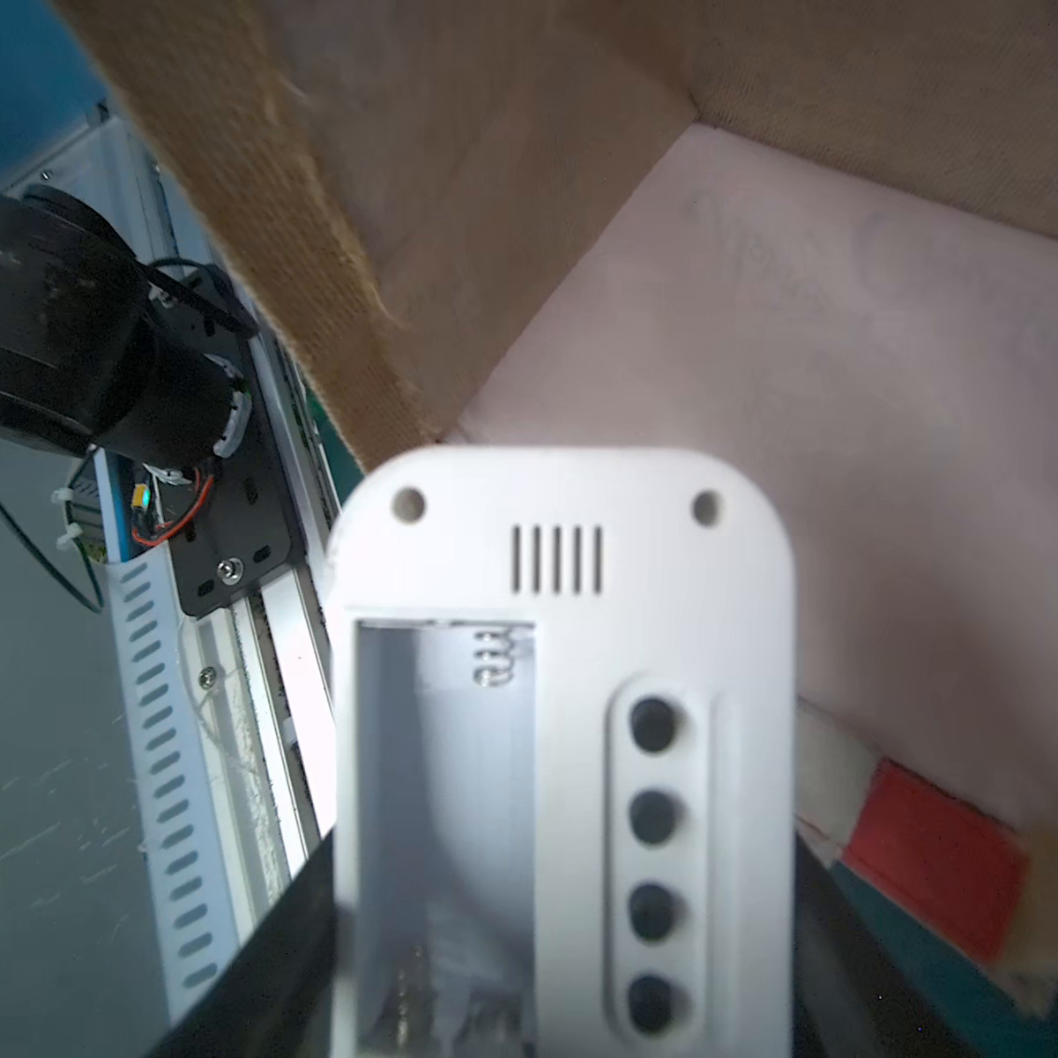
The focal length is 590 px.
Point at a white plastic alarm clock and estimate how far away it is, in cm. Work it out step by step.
Position in the image: (563, 592)
Endpoints: (339, 752), (793, 752)
Size in the image = 793 − 339 = 454 px
Real size ≈ 5.1 cm
Distance from the camera = focal length × real size ÷ size in the image = 590 × 5.1 ÷ 454 = 6.6 cm
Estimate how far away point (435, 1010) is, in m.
0.068
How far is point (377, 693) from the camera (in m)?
0.074
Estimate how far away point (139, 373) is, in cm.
26.1
